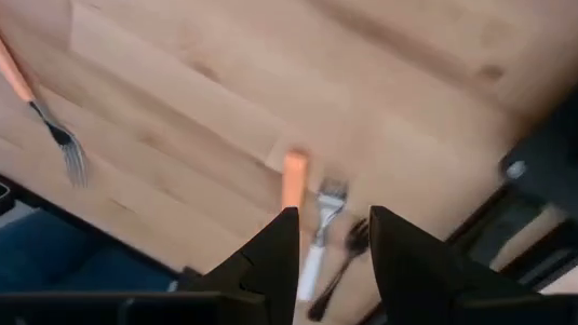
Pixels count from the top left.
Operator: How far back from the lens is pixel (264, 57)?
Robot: 25.5 cm
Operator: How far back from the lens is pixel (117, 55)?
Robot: 29.0 cm
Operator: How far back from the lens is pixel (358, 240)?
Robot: 31.1 cm
